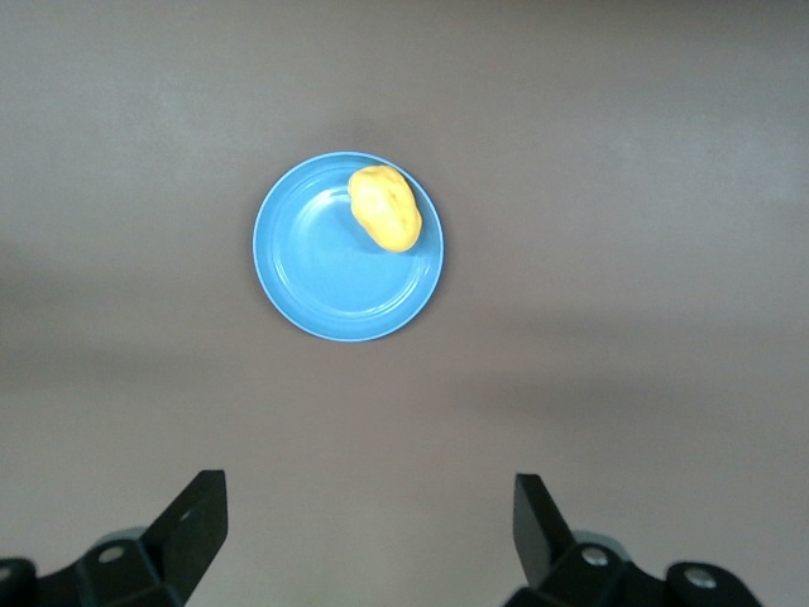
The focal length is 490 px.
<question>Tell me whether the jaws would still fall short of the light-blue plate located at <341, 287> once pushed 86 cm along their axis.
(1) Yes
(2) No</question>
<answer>(2)</answer>
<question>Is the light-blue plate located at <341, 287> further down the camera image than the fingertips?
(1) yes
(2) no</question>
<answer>(2)</answer>
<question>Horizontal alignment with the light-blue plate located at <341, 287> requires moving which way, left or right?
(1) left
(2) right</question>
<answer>(1)</answer>
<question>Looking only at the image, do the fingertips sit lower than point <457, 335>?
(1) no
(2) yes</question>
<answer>(2)</answer>
